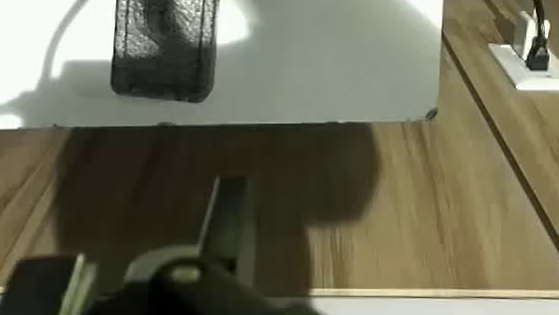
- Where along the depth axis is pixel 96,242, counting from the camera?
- 62.5 centimetres from the camera.
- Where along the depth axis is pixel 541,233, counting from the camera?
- 60.7 centimetres from the camera.
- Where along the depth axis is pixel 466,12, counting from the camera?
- 112.1 centimetres from the camera.
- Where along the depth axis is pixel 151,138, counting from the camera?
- 78.1 centimetres from the camera.
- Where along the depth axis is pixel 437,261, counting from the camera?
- 58.1 centimetres from the camera.
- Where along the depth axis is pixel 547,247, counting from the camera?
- 59.0 centimetres from the camera.
